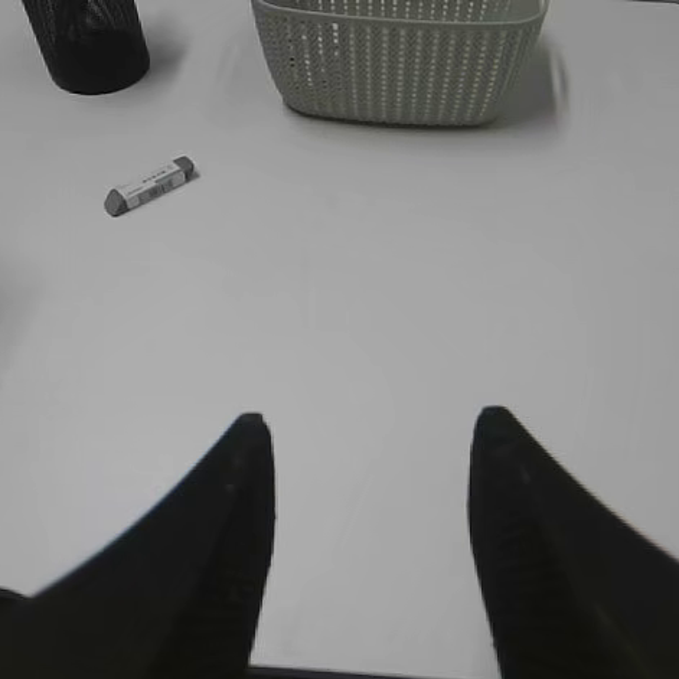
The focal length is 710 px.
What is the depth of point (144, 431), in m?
0.369
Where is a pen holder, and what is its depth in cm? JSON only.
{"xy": [90, 39], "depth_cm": 52.7}
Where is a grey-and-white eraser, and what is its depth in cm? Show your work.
Pixel: (126, 198)
Edges: (106, 207), (193, 165)
Apparent size = √((193 − 106)² + (207 − 165)²) = 97 px
Actual size ≈ 6.5 cm
Distance from the camera = focal length × actual size ÷ apparent size = 710 × 6.5 ÷ 97 = 47.6 cm
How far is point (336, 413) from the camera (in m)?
0.380
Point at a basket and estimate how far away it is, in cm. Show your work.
Pixel: (372, 61)
Edges: (268, 63), (521, 63)
Apparent size = 521 − 268 = 253 px
Actual size ≈ 18.0 cm
Distance from the camera = focal length × actual size ÷ apparent size = 710 × 18.0 ÷ 253 = 50.5 cm
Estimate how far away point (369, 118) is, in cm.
53.8
